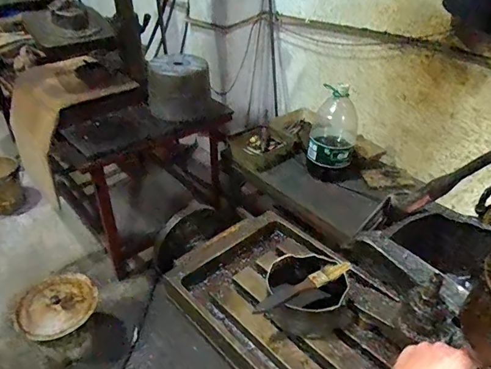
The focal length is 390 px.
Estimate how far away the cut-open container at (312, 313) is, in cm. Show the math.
Edges: (266, 314), (352, 314)
True span across the view ≈ 12.3 cm
Span in the image = 352 - 266 = 86 px
Distance from the camera = focal length · true span / span in the image = 390 · 12.3 / 86 = 55.8 cm
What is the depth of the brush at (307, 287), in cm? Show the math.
Edges: (252, 311), (350, 264)
True span across the view ≈ 14.5 cm
Span in the image = √((350 - 252)² + (311 - 264)²) = 109 px
Distance from the camera = focal length · true span / span in the image = 390 · 14.5 / 109 = 51.9 cm
